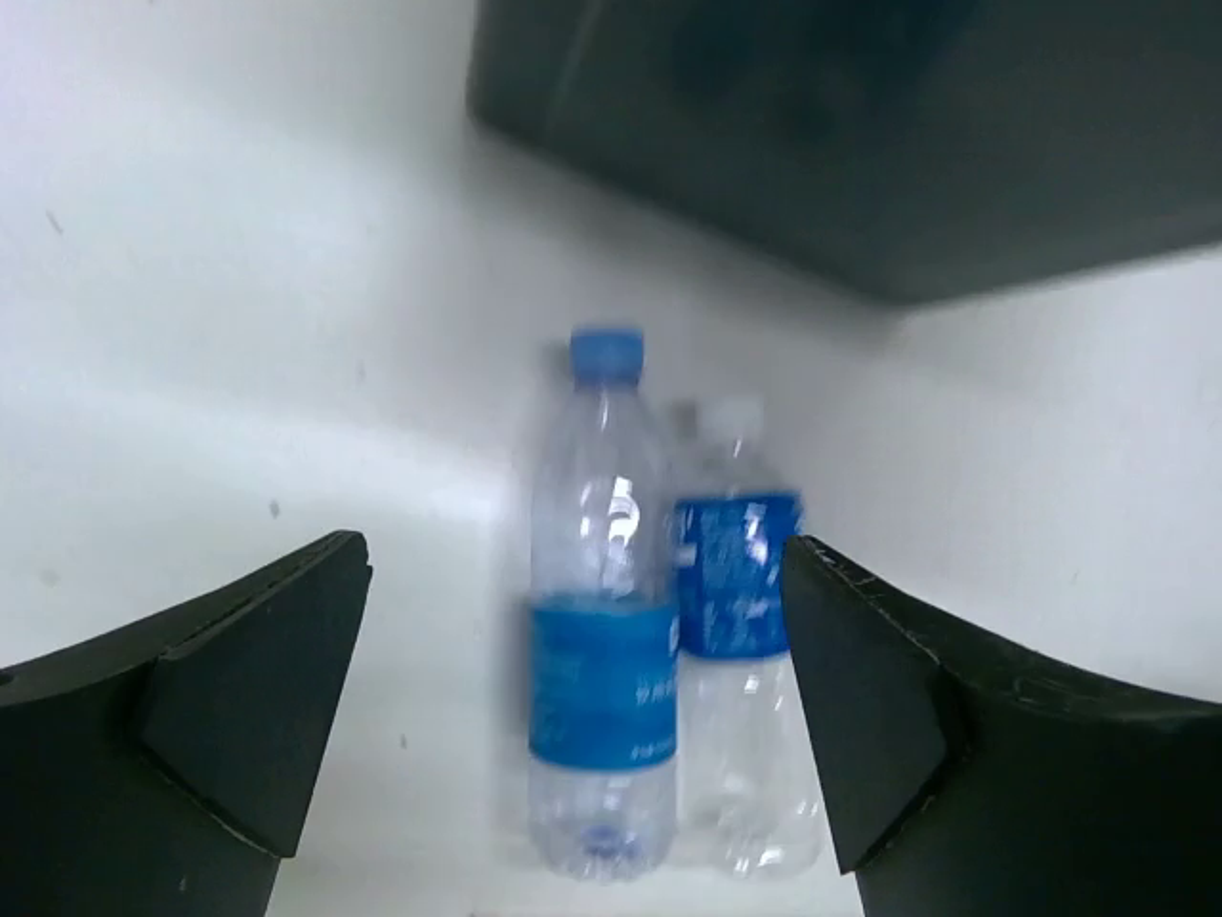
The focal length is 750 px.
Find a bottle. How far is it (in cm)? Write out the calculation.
Position in the image: (604, 612)
Endpoints: (602, 879), (606, 329)
Apparent size = √((606 - 602)² + (879 - 329)²) = 550 px
Actual size ≈ 22.7 cm
Distance from the camera = focal length × actual size / apparent size = 750 × 22.7 / 550 = 31.0 cm
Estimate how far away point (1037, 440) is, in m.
0.437
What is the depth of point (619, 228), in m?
0.362
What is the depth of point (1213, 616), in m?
0.477
